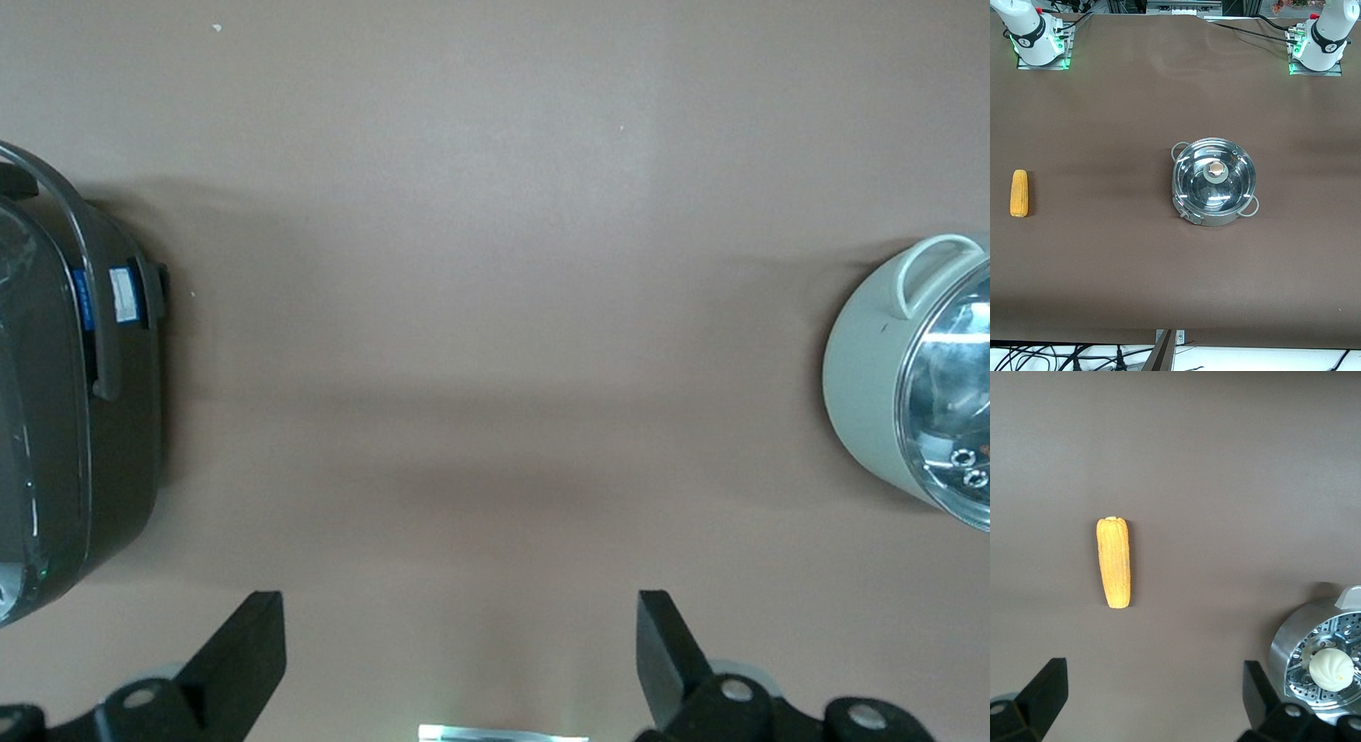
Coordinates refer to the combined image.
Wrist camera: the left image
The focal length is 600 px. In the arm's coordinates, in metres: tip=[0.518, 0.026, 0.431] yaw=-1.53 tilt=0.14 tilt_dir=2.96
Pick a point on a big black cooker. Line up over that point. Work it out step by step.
Big black cooker: pixel (63, 388)
Going straight down, the gripper lands at: (502, 342)
Offset right in the image: about -0.315 m
Offset up in the image: about 0.001 m
Image right, in the arm's axes = (cos(yaw), sin(yaw)) = (cos(-1.53), sin(-1.53)) = (0.041, -0.999)
Image up, in the arm's axes = (-sin(yaw), cos(yaw)) = (0.999, 0.041)
Move = offset right * image right + offset up * image up = -0.315 * (0.041, -0.999) + 0.001 * (0.999, 0.041) = (-0.012, 0.315) m
Goal = tip + move = (0.518, 0.026) + (-0.012, 0.315) = (0.506, 0.341) m
Length of the move = sqrt((-0.012)^2 + 0.315^2) = 0.315 m
Lined up already (within 0.02 m)? 0.315 >= 0.02, so no
